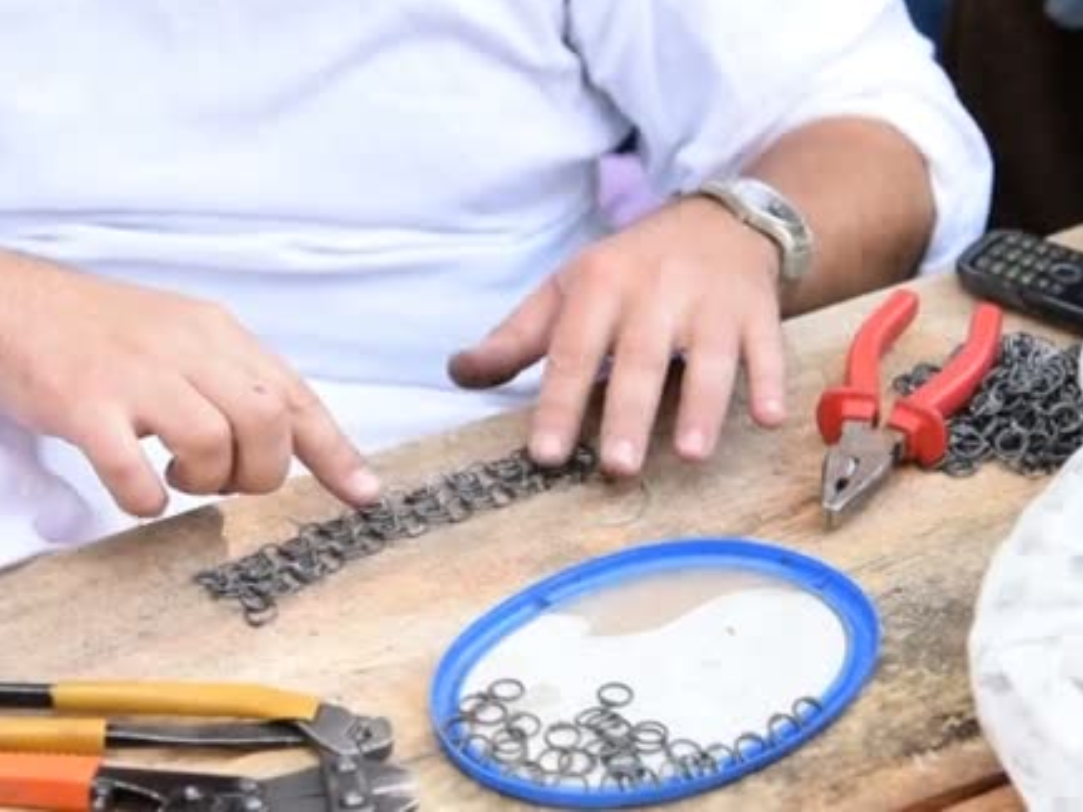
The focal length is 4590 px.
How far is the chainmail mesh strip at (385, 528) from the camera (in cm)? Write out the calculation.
Endpoints: (225, 599), (587, 445)
Real size ≈ 13.7 cm
Apparent size = √((587 − 225)² + (599 − 445)²) = 393 px
Depth = focal length × real size ÷ apparent size = 4590 × 13.7 ÷ 393 = 160.0 cm
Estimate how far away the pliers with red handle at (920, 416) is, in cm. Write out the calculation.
Endpoints: (999, 308), (828, 526)
Real size ≈ 9.8 cm
Apparent size = √((999 − 828)² + (526 − 308)²) = 277 px
Depth = focal length × real size ÷ apparent size = 4590 × 9.8 ÷ 277 = 162.4 cm
